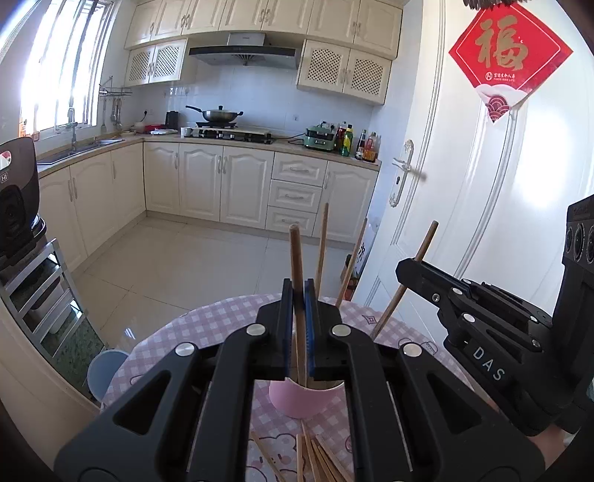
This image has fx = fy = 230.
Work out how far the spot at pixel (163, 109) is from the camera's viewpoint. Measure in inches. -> 74.6 in from the camera.
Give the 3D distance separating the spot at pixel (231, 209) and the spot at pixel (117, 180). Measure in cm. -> Looks like 100.3 cm.
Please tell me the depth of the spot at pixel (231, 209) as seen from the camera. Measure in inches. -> Close to 72.8 in.
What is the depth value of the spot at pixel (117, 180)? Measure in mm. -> I'd estimate 1338 mm.
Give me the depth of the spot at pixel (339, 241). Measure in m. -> That's 1.956 m.
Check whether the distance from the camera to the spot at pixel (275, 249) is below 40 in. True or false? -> False.
